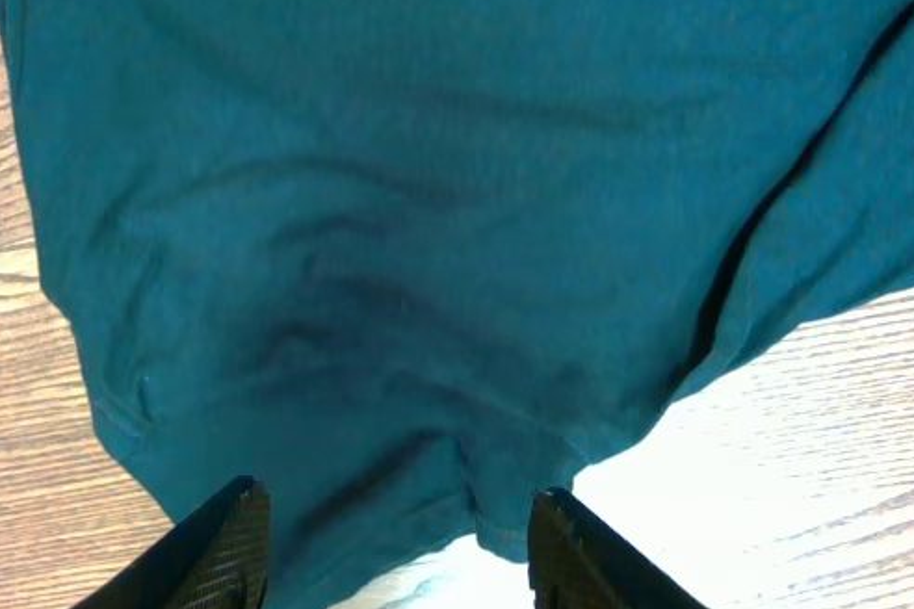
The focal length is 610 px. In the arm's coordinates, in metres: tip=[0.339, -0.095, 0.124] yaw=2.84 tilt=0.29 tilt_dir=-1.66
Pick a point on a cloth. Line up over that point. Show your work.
Cloth: at (452, 195)
Spot straight below the gripper: (422, 330)
Offset right in the picture: about 0.009 m
Offset up in the picture: about 0.048 m
Picture right, in the arm's axes = (cos(yaw), sin(yaw)) = (cos(2.84), sin(2.84)) = (-0.955, 0.297)
Picture up, in the arm's axes = (-sin(yaw), cos(yaw)) = (-0.297, -0.955)
Move = offset right * picture right + offset up * picture up = 0.009 * (-0.955, 0.297) + 0.048 * (-0.297, -0.955) = (-0.023, -0.043) m
New position = tip + move = (0.339, -0.095) + (-0.023, -0.043) = (0.316, -0.138) m
Distance to move = sqrt((-0.023)^2 + (-0.043)^2) = 0.049 m
Lined up already (within 0.02 m)? 0.049 >= 0.02, so no
